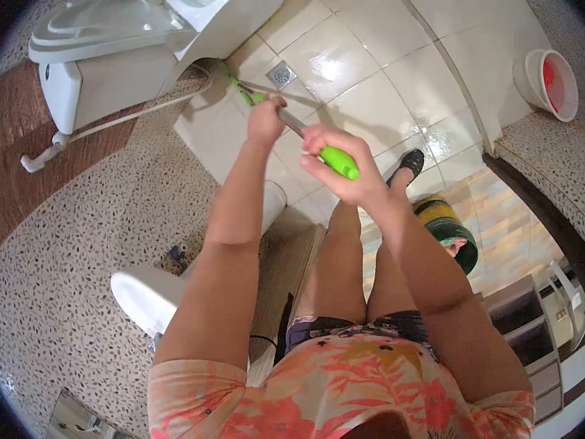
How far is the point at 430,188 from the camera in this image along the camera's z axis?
89.3 centimetres

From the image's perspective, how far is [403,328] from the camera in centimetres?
14.3

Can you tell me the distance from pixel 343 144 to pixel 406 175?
732 millimetres

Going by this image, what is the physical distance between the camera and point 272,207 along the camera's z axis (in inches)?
41.28

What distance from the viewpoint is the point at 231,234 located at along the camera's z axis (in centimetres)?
30.1

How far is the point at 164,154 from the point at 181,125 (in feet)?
0.68

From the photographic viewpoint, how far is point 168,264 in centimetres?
80.1

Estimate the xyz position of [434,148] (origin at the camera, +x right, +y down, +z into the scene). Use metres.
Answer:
(0.596, -0.302, 0.777)

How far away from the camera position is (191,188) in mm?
1045

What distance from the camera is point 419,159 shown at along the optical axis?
815 millimetres

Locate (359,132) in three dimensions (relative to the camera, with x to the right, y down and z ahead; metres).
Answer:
(0.269, -0.358, 0.843)

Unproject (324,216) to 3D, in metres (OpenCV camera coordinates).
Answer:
(0.164, -0.013, 1.136)

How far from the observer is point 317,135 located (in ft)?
0.88

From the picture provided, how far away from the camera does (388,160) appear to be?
2.785ft
